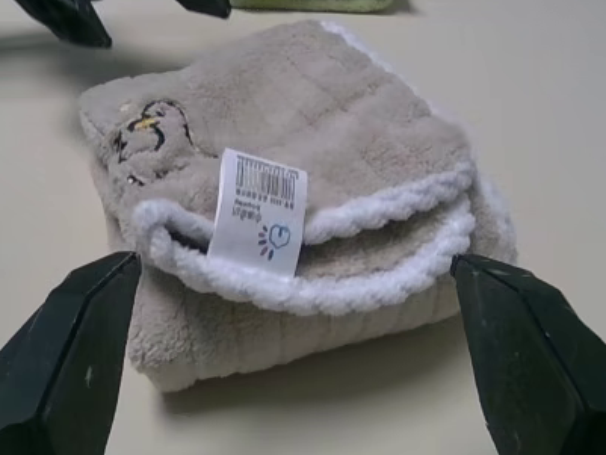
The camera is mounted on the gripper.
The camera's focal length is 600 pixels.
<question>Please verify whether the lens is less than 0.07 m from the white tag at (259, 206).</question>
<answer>No</answer>
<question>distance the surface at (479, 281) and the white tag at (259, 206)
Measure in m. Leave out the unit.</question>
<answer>0.065</answer>
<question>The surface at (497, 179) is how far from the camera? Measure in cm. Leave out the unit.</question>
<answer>28.1</answer>
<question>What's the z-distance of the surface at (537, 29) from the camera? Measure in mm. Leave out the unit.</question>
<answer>461</answer>
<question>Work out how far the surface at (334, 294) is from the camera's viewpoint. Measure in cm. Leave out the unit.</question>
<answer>15.8</answer>
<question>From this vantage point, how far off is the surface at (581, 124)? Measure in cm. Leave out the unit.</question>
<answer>33.8</answer>
